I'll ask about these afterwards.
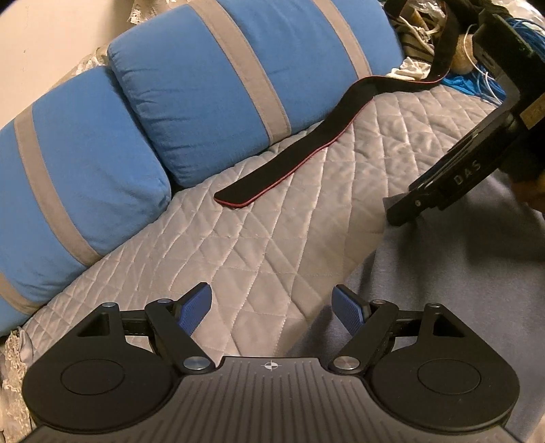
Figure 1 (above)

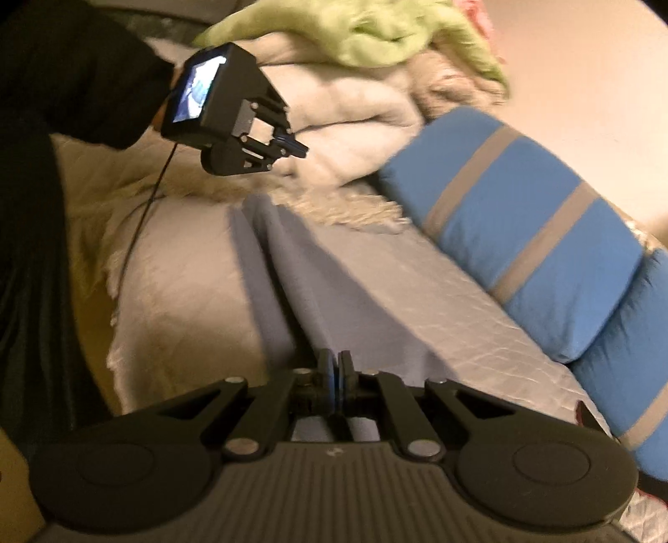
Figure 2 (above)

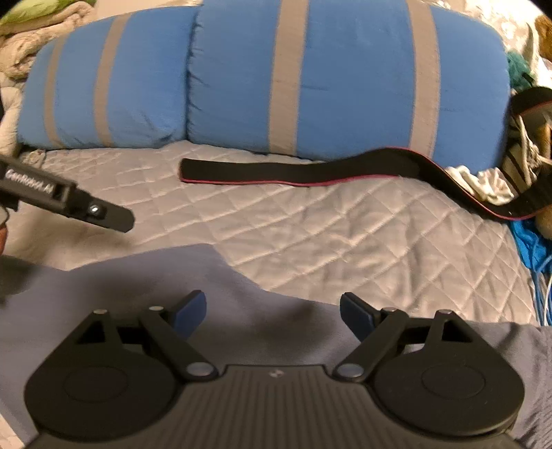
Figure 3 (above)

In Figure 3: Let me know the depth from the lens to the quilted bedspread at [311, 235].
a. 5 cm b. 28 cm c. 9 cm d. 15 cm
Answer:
b
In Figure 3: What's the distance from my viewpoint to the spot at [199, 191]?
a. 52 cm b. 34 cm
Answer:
b
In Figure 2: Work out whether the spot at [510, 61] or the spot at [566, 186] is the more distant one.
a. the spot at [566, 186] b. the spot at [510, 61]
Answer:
b
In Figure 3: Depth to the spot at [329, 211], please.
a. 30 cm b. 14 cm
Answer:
a
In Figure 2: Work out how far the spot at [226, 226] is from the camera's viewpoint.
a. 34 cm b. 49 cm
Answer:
a
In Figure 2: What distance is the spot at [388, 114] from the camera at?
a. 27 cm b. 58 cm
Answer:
b
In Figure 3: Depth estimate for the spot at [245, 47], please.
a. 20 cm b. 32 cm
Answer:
b
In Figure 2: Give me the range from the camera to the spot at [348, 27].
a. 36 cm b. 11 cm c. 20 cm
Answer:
a
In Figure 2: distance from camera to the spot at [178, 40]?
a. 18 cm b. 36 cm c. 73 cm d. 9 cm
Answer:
c
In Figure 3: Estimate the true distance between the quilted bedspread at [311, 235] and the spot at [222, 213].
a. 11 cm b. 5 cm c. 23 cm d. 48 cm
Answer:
a
